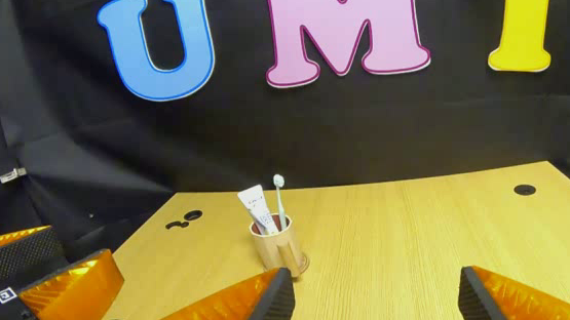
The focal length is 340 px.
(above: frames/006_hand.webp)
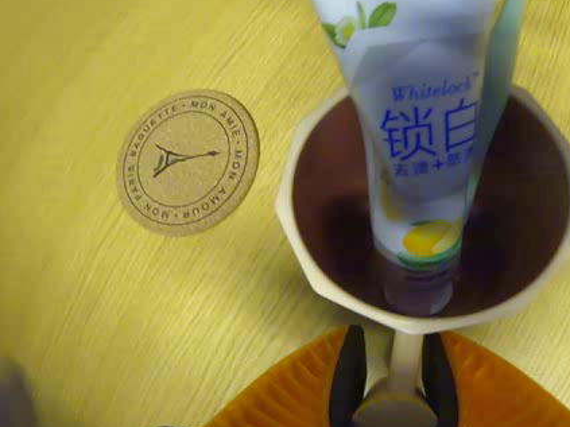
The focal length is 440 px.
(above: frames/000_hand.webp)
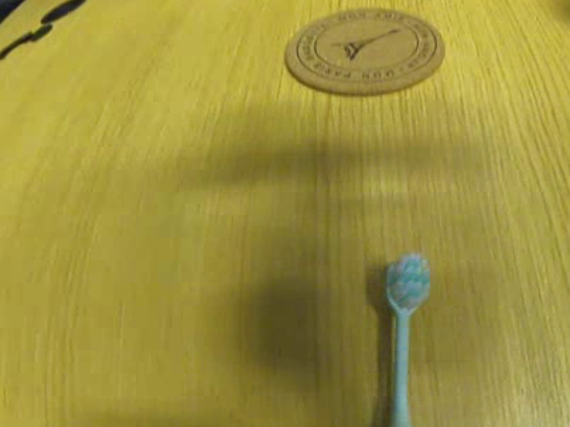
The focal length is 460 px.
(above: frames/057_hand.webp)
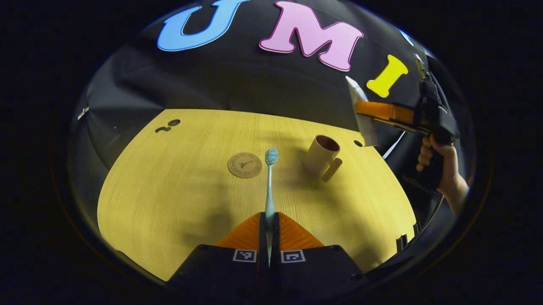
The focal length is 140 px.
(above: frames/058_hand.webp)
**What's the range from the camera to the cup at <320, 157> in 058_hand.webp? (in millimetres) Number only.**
324

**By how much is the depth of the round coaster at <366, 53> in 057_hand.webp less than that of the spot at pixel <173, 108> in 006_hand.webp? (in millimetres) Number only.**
532

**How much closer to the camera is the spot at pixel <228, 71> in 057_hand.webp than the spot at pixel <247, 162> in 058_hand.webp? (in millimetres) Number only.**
101

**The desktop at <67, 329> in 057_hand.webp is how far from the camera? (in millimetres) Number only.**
185

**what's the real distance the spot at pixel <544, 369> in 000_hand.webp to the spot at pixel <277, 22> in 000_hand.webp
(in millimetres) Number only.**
262

